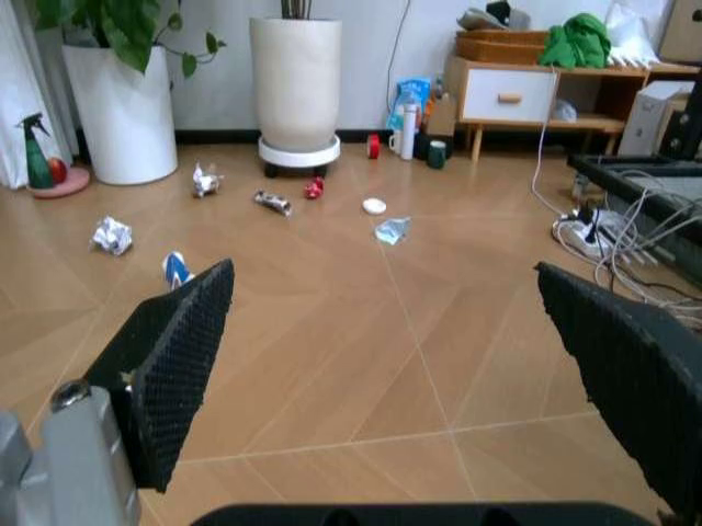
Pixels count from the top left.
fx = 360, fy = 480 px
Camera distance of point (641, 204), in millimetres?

1217 millimetres

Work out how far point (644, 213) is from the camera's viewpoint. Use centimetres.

121.9 centimetres

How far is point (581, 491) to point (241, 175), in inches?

59.1 inches

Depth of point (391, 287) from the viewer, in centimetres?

104.4 centimetres

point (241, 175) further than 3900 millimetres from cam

nope

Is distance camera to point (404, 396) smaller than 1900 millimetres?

yep

